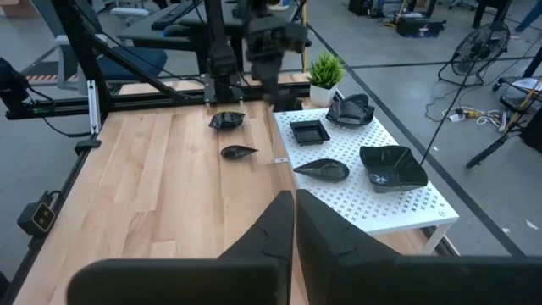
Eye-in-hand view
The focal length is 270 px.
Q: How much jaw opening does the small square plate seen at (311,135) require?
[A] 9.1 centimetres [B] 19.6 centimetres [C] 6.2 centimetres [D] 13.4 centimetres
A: C
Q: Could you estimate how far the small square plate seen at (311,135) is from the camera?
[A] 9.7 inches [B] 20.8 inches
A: B
